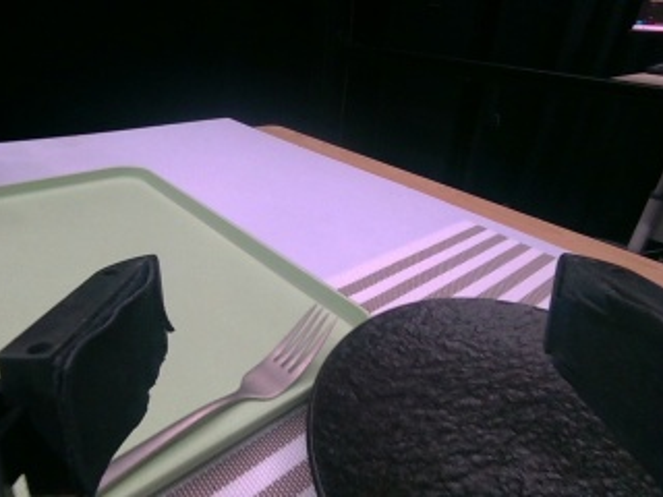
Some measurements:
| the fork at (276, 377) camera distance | 24.3 cm |
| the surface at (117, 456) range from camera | 19.3 cm |
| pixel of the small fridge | can't see any small fridge |
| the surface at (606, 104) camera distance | 180.9 cm |
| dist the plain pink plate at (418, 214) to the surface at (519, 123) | not in frame |
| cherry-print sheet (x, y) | not in this picture |
